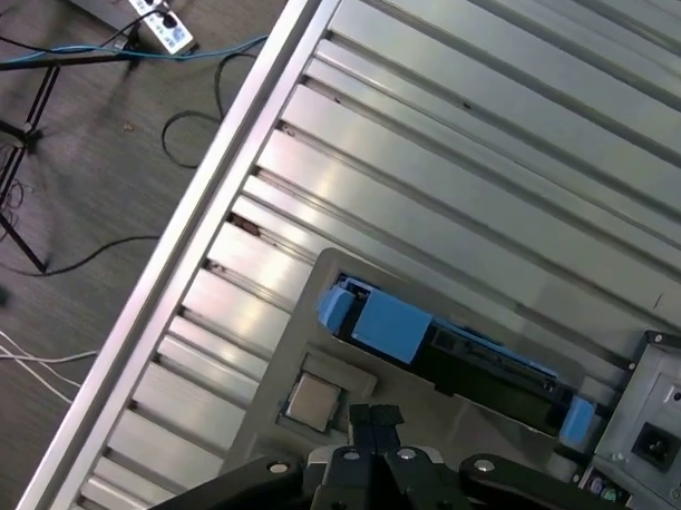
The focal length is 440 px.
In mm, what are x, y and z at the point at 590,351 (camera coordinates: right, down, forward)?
(191, 74, 335)

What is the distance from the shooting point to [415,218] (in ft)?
1.105

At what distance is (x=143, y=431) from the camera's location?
12.99 inches

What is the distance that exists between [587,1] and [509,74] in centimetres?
8.4

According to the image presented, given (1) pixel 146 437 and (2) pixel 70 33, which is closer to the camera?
(1) pixel 146 437

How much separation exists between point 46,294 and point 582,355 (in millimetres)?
1281

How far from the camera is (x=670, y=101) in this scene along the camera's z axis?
34.3cm

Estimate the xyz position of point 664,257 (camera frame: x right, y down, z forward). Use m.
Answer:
(0.250, 0.002, 0.336)

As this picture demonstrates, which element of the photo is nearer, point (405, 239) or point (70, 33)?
point (405, 239)

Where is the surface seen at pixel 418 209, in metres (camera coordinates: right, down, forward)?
(0.059, -0.034, 0.337)

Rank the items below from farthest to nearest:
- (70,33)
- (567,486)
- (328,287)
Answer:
(70,33)
(328,287)
(567,486)

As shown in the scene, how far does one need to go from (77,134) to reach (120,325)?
3.526 ft

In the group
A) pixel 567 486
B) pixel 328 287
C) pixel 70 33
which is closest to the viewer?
pixel 567 486

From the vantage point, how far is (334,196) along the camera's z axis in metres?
0.337

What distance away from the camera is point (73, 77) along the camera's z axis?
1182 millimetres

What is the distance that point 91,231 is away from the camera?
117.5cm

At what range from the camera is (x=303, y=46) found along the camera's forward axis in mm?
339

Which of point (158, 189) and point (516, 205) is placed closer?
point (516, 205)

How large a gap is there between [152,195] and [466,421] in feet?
3.549

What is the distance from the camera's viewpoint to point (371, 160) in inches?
13.31

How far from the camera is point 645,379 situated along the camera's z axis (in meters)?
0.321

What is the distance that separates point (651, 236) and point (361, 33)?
10.76 inches

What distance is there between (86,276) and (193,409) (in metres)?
1.017
